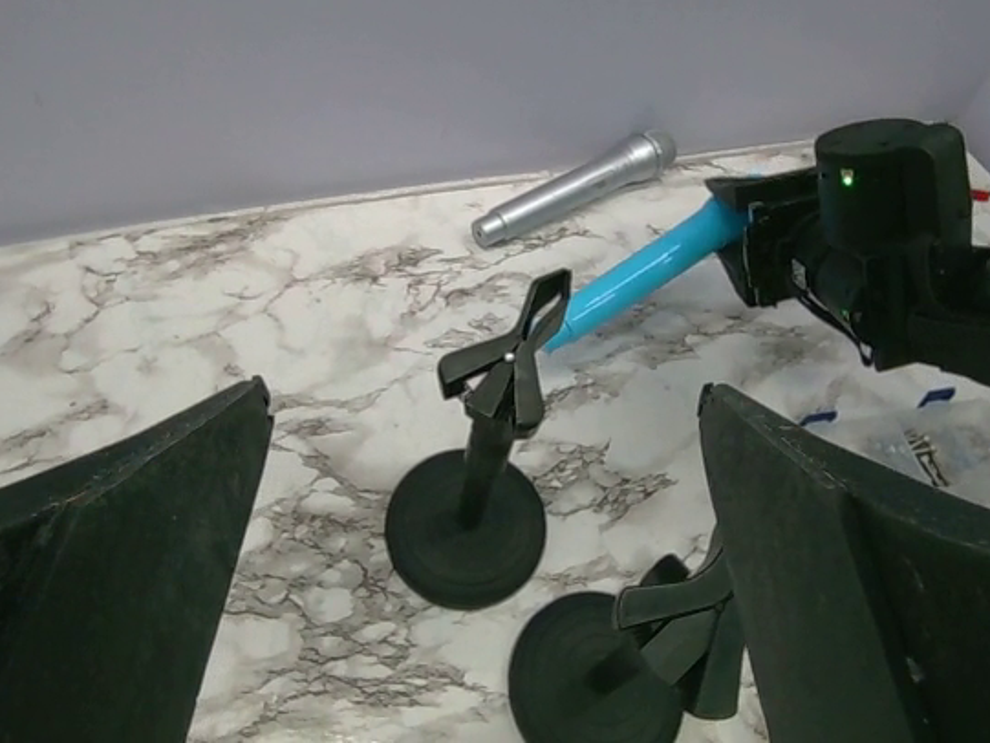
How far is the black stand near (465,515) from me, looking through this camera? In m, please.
0.467
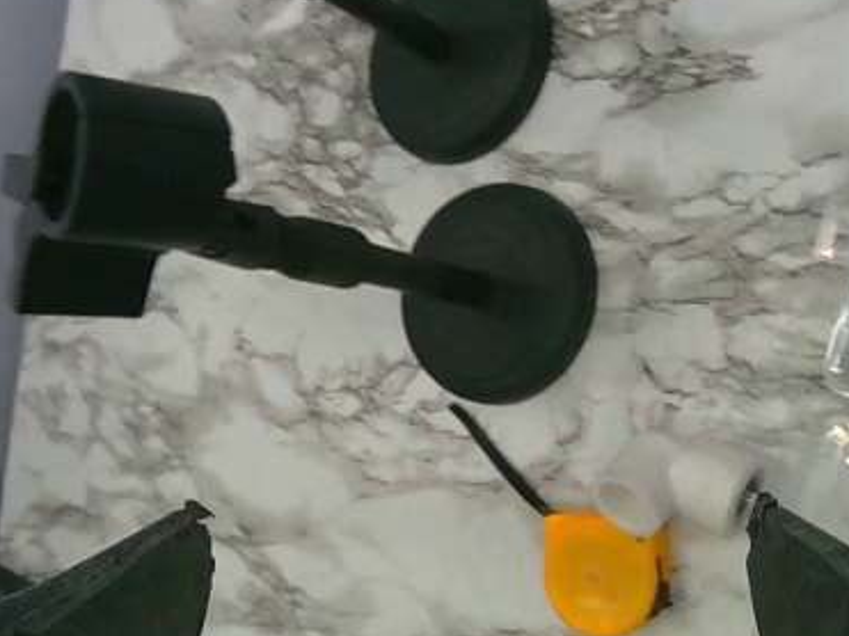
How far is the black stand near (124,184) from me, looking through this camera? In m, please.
0.231
